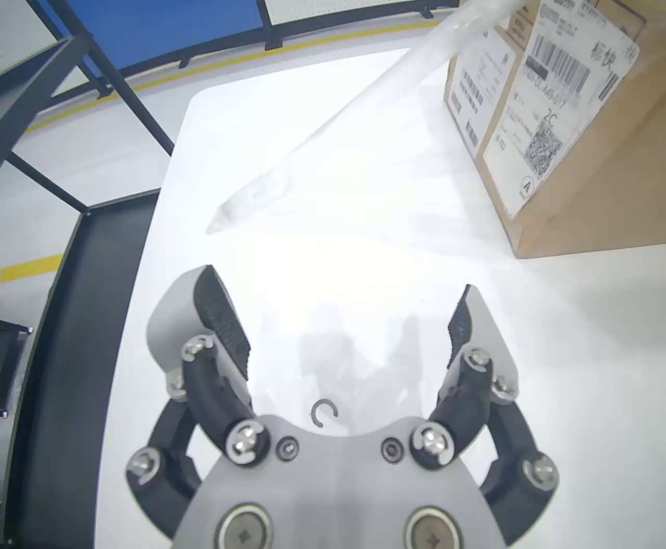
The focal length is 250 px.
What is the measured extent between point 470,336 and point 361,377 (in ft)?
0.33

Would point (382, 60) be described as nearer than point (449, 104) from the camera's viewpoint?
No

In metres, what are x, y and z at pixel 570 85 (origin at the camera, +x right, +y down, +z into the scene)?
(0.131, -0.109, 0.126)

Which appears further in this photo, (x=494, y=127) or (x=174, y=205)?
(x=174, y=205)

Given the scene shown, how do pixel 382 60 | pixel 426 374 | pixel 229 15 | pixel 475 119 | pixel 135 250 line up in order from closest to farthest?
1. pixel 426 374
2. pixel 475 119
3. pixel 382 60
4. pixel 135 250
5. pixel 229 15

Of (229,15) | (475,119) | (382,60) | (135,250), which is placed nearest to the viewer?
(475,119)

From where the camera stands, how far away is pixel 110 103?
1.69 metres

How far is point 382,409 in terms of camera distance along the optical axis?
0.16 meters

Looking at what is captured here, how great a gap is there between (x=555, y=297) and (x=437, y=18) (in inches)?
95.48

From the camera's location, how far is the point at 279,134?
30.4 centimetres

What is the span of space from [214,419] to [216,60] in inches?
96.95

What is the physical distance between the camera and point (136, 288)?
9.00 inches

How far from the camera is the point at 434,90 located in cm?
29.1

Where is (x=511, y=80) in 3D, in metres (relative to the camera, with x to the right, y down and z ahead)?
(0.127, -0.145, 0.172)

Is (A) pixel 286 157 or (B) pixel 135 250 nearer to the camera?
(A) pixel 286 157

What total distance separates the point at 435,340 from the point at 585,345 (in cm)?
10.3

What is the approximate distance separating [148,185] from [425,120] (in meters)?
1.45

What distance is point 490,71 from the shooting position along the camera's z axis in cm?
19.4

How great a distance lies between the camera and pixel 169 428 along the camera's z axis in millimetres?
75

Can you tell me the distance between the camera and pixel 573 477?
130mm

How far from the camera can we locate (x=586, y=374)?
0.503 feet

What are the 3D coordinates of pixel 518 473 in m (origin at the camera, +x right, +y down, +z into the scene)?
(0.047, 0.052, 0.061)

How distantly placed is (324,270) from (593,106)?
0.20 m
